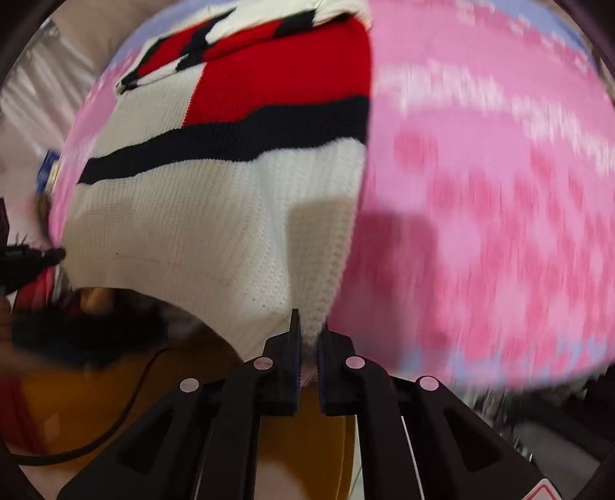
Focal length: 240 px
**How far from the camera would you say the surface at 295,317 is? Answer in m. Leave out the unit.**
0.105

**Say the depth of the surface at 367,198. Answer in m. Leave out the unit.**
0.144

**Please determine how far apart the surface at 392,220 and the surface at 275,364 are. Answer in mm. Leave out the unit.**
108

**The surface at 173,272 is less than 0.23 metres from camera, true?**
Yes

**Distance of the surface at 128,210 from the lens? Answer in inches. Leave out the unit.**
5.1

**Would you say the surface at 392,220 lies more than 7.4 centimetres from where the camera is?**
Yes

